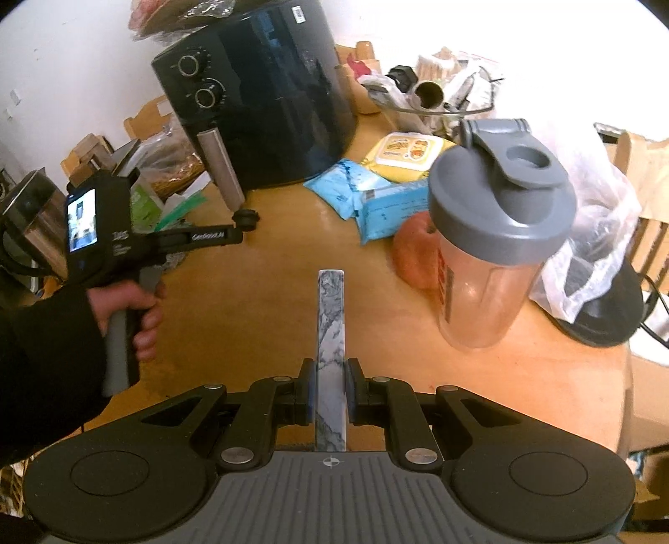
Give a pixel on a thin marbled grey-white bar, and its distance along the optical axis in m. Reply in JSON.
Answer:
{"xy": [331, 318], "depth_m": 0.144}

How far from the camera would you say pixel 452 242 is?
0.516ft

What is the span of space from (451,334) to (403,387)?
0.19 m

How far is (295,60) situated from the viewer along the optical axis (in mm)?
322

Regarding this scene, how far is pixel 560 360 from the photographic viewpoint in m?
0.24

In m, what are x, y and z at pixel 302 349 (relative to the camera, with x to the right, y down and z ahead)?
(-0.029, 0.060, 0.316)

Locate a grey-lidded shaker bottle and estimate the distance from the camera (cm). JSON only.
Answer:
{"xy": [494, 251], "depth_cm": 13.9}

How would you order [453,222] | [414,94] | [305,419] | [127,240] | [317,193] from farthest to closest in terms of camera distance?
[317,193] → [414,94] → [127,240] → [453,222] → [305,419]

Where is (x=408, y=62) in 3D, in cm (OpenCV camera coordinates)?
(15.5, -45.9, 49.3)

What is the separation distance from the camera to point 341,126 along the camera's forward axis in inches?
17.47

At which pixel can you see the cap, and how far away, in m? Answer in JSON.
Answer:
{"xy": [246, 219], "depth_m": 0.415}

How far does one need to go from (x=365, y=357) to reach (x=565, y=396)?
20.1 centimetres

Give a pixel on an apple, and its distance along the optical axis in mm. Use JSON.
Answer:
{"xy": [418, 251], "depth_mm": 278}

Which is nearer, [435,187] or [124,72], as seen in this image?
[435,187]

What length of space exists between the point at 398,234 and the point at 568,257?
6.71 inches

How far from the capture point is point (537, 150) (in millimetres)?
112

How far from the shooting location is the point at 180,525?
3.5 cm

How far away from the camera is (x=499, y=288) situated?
0.567 feet

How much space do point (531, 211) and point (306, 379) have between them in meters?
0.12

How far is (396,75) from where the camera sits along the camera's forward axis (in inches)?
15.97

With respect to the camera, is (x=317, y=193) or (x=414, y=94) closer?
(x=414, y=94)
